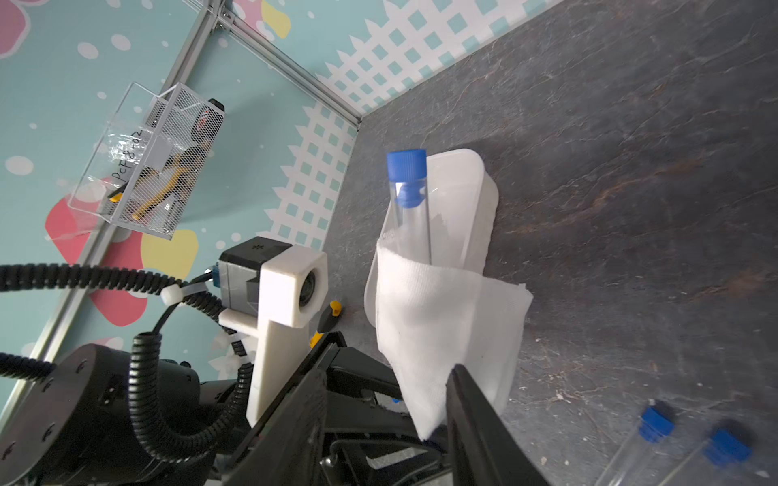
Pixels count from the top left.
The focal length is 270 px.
Looking at this picture, how long is the blue cap at pixel x=655, y=429? No need to be exact. -> 2 cm.
I'm trying to tell which is farther from the camera, the white tray or the blue cap at pixel x=655, y=429. -> The white tray.
